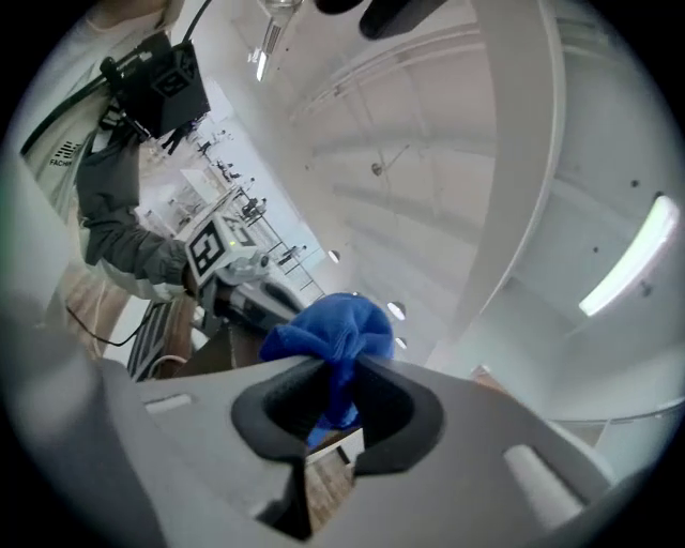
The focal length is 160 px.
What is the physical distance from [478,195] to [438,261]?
1.511m

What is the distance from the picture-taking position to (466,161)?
1.423 metres

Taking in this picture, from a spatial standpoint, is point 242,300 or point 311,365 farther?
point 242,300

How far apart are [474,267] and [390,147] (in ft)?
7.578

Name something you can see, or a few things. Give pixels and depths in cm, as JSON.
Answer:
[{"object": "cloth", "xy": [325, 326], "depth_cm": 9.8}]

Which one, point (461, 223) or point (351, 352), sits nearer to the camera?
point (351, 352)

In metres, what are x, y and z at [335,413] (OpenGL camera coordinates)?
(-0.005, -0.101, -0.093)

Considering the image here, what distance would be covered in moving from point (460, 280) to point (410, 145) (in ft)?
8.046

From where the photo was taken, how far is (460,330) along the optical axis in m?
1.483

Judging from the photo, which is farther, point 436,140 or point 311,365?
point 436,140

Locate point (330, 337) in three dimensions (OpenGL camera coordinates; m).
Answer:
(-0.008, -0.040, -0.095)

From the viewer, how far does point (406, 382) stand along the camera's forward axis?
0.066 meters

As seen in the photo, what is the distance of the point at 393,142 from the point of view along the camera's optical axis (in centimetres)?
203.5

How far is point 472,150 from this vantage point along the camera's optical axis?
1.268 m

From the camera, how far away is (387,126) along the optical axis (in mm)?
1890

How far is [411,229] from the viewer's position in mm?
2988

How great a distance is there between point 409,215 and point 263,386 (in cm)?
321.8

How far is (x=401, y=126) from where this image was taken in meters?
1.737
